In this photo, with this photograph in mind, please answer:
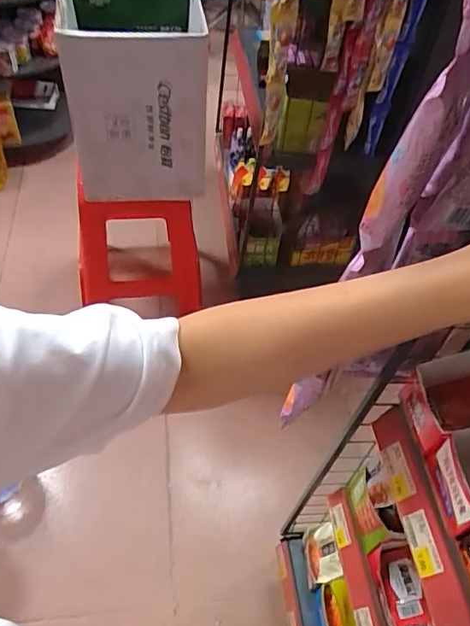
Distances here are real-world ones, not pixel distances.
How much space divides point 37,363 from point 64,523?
3.109ft

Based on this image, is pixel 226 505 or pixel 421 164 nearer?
pixel 421 164

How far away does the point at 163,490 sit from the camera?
3.680 feet

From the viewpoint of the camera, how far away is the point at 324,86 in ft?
3.33

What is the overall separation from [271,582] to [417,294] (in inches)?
36.78

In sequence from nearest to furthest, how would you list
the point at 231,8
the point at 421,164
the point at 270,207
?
the point at 421,164 < the point at 270,207 < the point at 231,8

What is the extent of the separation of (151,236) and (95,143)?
1.797ft

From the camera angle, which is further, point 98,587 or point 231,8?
point 231,8

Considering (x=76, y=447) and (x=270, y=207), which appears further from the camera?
(x=270, y=207)

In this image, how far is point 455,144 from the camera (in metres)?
0.39

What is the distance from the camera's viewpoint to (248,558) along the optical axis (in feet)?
3.42

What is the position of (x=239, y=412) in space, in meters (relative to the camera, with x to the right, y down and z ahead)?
(0.011, 0.233, 1.141)

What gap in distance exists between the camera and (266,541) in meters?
1.06

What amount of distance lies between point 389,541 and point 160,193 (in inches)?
31.45

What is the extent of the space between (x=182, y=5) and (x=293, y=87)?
25.9 cm

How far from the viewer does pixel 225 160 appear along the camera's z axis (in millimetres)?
1631

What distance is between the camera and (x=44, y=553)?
1029 mm

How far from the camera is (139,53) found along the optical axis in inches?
34.57

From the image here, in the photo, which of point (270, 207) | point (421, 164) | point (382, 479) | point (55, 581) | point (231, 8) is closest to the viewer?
point (421, 164)

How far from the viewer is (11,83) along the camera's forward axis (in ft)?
5.70

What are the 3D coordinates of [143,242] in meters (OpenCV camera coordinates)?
(-0.283, -0.217, 1.545)

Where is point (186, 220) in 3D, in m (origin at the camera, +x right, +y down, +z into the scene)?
(-0.143, -0.268, 1.470)

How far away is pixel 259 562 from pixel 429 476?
26.09 inches
